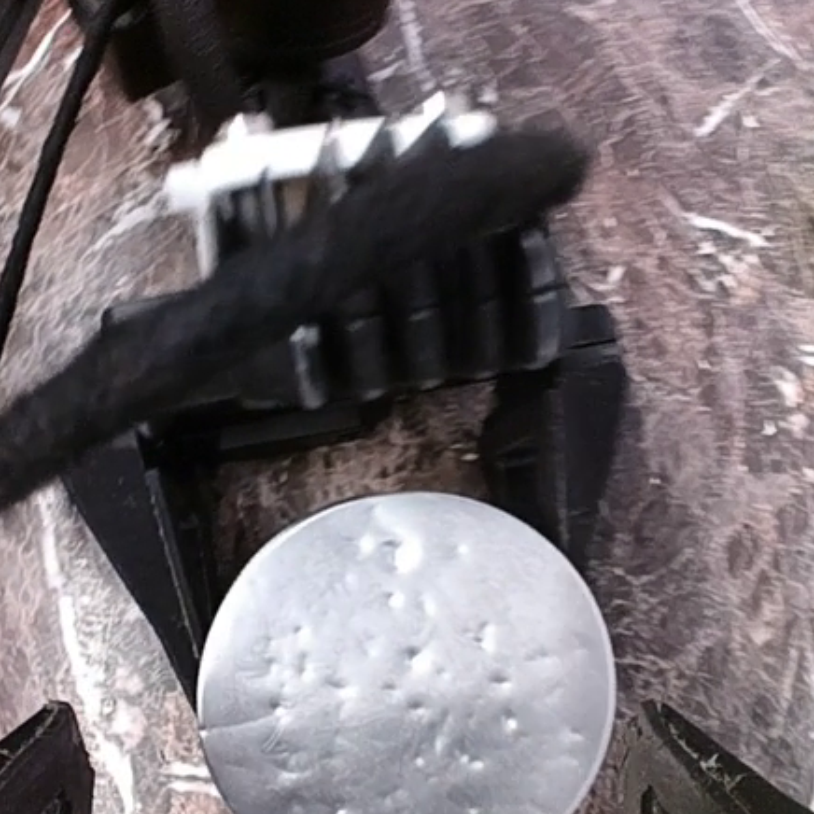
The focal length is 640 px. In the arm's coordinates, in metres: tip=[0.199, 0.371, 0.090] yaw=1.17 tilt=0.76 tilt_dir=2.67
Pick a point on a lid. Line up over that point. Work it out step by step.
Lid: at (398, 693)
Spot straight below the gripper: (350, 732)
Gap right in the image ~ 0.009 m
Gap up in the image ~ 0.007 m
Image right, in the arm's axes = (cos(yaw), sin(yaw)) = (cos(1.17), sin(1.17)) = (0.390, 0.921)
Image up, in the arm's axes = (-sin(yaw), cos(yaw)) = (-0.921, 0.390)
Move = gap right * image right + gap up * image up = 0.009 * (0.390, 0.921) + 0.007 * (-0.921, 0.390) = (-0.003, 0.011) m
New position = tip + move = (0.199, 0.371) + (-0.003, 0.011) = (0.196, 0.382) m
Length of the move = sqrt((-0.003)**2 + 0.011**2) = 0.011 m
Lined up to begin with (within 0.02 m)? 0.011 < 0.02, so yes
